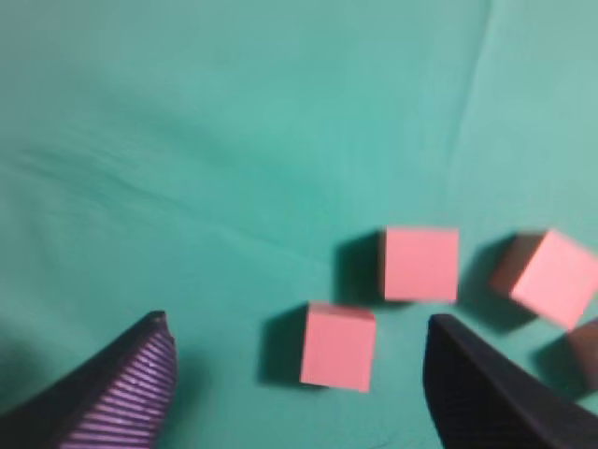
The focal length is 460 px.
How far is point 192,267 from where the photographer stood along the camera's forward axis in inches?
9.83

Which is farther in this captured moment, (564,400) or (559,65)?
(559,65)

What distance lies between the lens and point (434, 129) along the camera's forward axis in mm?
239

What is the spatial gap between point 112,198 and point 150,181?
0.023 meters

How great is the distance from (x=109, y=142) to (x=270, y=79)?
9.5cm

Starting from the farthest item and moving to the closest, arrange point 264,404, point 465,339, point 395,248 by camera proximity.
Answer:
point 264,404 → point 395,248 → point 465,339

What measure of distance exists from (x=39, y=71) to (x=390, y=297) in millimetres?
227

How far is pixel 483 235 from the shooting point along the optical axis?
239mm

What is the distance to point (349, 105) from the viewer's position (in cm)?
24.1

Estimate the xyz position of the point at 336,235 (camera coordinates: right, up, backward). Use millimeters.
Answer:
(19, -15, -244)

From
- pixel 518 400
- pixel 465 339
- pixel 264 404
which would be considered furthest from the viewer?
pixel 264 404

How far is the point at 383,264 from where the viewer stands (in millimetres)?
221

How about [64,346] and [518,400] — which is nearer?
[518,400]

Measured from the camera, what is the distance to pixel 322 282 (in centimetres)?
24.4

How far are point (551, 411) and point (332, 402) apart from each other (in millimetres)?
182

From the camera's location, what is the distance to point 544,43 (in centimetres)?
23.4

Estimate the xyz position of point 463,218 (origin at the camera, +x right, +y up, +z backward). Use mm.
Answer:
(85, -6, -239)

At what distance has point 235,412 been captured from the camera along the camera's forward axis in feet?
0.800

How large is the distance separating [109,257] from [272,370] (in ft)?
0.352

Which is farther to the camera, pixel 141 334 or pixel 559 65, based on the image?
pixel 559 65

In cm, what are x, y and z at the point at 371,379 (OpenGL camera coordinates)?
(3.7, -9.0, -24.2)

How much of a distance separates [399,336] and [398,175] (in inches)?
3.32

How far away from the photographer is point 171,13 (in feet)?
0.829
